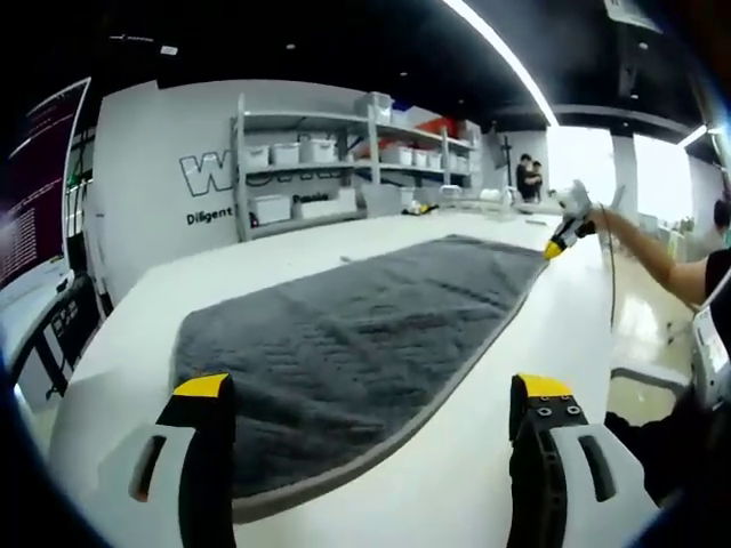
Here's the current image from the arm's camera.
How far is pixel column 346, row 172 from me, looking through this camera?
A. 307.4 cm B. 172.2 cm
A. 307.4 cm
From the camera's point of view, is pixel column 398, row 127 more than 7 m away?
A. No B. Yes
A. No
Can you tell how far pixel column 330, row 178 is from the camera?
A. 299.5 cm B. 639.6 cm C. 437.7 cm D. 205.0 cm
A. 299.5 cm
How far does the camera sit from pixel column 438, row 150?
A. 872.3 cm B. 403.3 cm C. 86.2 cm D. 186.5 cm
B. 403.3 cm
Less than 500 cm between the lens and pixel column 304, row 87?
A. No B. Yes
B. Yes
